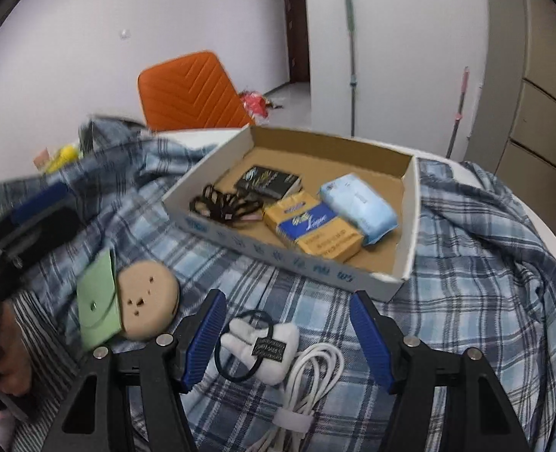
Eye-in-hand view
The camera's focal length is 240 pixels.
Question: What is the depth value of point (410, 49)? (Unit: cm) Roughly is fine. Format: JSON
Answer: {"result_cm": 78}

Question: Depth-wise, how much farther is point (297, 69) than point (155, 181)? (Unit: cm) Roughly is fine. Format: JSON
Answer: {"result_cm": 307}

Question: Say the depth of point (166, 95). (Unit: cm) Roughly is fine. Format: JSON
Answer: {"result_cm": 70}

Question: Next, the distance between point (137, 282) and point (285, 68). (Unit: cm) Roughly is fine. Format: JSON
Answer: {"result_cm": 418}

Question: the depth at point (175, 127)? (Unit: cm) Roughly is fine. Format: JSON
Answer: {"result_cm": 77}

